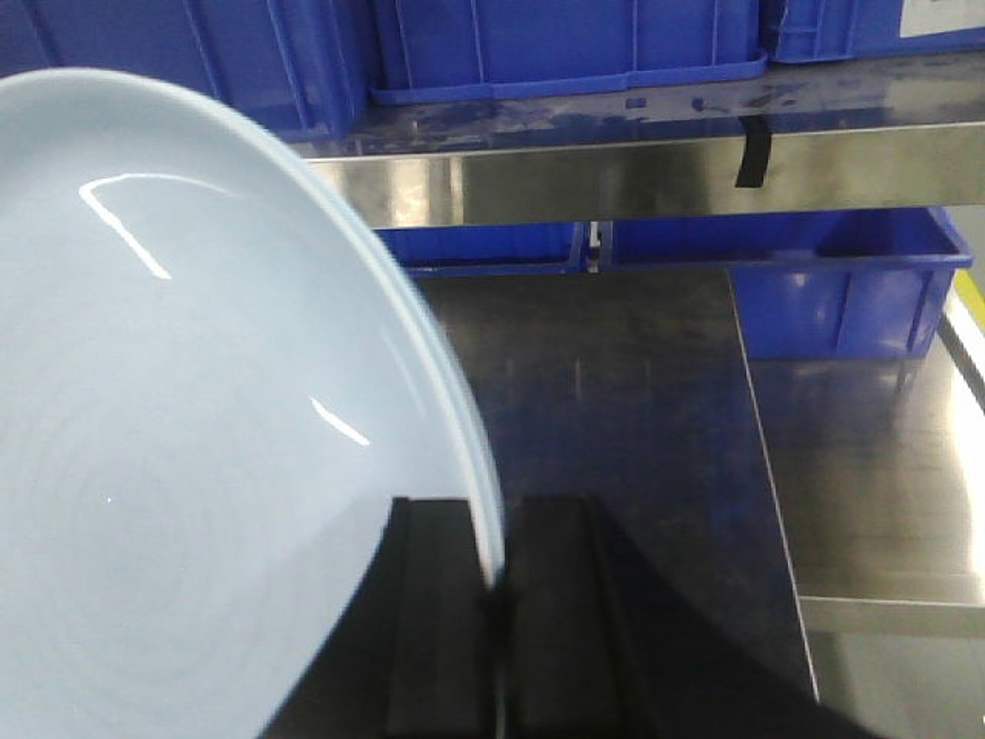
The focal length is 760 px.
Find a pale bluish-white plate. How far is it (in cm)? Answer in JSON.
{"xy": [231, 381], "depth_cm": 14.9}
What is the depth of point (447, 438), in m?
0.125
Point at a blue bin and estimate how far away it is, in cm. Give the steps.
Location: (450, 50)
Edges: (382, 52), (761, 52)
Span in pixels = 761 - 382 = 379 px
Physical span ≈ 33.5 cm
Distance = focal length × physical span / span in pixels = 760 × 33.5 / 379 = 67.2 cm
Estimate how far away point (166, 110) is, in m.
0.130
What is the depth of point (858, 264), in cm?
100.7
